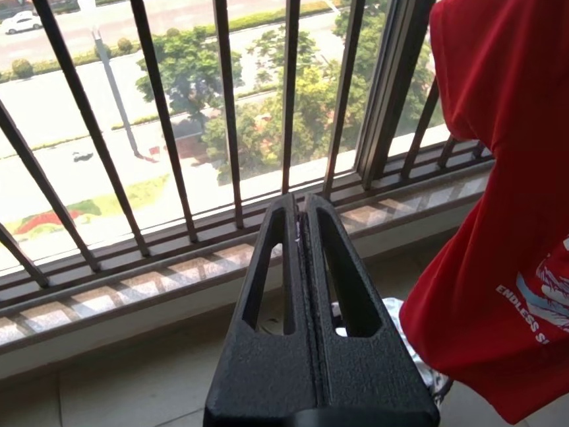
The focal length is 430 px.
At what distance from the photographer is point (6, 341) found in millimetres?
1037

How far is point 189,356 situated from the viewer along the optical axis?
1.264 meters

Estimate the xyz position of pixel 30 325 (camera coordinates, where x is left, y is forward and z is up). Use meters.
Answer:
(0.657, 1.068, -0.288)

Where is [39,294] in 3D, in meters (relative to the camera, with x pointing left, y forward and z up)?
(0.637, 1.078, -0.209)

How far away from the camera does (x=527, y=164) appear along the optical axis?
1.317 ft

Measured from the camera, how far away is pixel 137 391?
1.225m

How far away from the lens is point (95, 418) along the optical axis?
3.872ft

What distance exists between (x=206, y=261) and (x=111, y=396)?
489 millimetres

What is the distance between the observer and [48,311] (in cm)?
109.6

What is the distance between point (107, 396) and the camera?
121.4cm

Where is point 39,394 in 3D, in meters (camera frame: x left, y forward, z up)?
(0.723, 1.211, -0.534)

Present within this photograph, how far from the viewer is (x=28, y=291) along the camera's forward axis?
107.2 cm

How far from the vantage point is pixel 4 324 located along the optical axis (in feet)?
3.499
